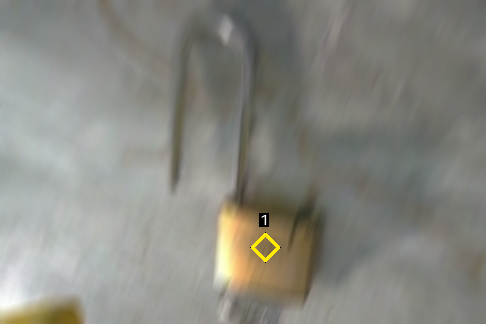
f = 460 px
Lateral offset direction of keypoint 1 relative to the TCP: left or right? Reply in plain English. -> Aligning the TCP with keypoint 1 requires a shift to the left.
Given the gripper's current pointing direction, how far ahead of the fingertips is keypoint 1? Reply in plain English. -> Looking down the gripper's axis, the fingertips are behind keypoint 1 by 0.040 meters.
